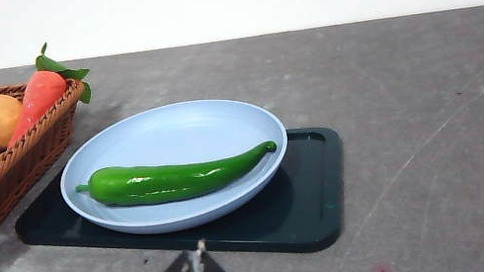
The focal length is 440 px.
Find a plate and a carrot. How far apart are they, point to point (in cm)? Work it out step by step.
Plate: pixel (208, 129), depth ≈ 44.1 cm
Carrot: pixel (45, 86), depth ≈ 46.4 cm
Gap across the image ≈ 17.5 cm
Depth gap = 46.4 − 44.1 = 2.3 cm
Straight-line distance = √(gap across the image² + depth gap²) = √(17.5² + 2.3²) = 17.7 cm
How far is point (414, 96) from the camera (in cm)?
44.3
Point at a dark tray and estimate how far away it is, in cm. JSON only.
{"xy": [294, 217], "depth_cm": 32.0}
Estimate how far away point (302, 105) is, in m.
0.475
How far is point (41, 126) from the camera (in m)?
0.408
